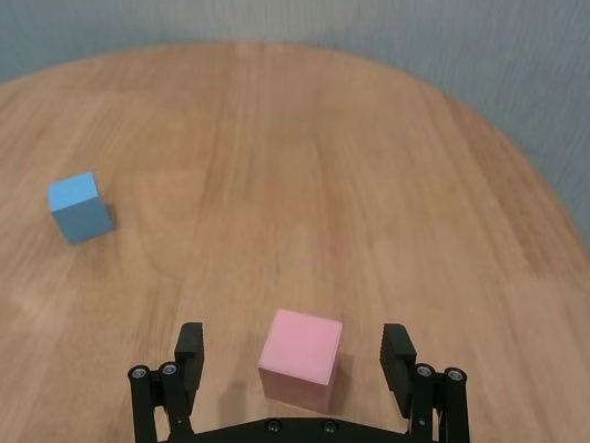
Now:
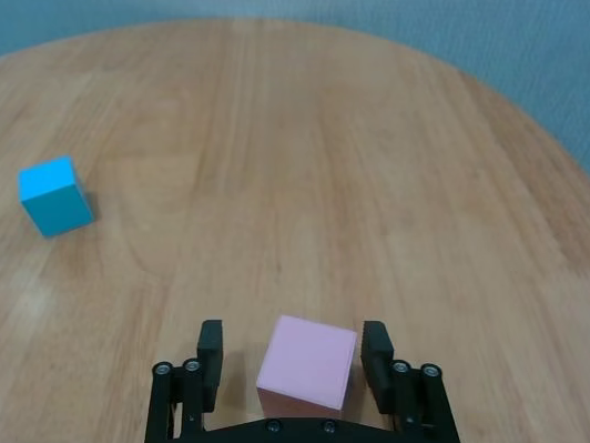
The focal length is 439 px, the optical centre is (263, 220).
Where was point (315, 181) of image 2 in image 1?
[310, 194]
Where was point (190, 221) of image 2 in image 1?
[199, 229]
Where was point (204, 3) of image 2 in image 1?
[210, 28]
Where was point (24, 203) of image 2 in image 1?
[54, 214]
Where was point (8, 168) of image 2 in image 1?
[33, 181]
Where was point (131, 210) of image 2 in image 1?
[146, 219]
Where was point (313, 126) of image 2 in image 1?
[309, 144]
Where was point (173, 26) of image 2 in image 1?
[181, 48]
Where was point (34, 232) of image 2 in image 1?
[60, 239]
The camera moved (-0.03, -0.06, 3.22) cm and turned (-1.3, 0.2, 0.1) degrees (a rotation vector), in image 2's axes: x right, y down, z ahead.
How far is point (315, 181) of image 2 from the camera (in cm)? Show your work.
Match in image 1: (310, 194)
Lens distortion: small
With the camera's turn undone = (310, 194) rotated by (1.3, -0.2, -0.1) degrees = (308, 184)
Shift in x = 308 - 315 = -7 px, too small to triangulate
Estimated depth: about 26.9 cm
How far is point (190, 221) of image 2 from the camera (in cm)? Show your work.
Match in image 1: (199, 229)
Lens distortion: small
With the camera's turn undone = (199, 229) rotated by (1.3, -0.2, -0.1) degrees = (197, 219)
Shift in x = 197 - 190 = 7 px, too small to triangulate
Estimated depth: about 25.5 cm
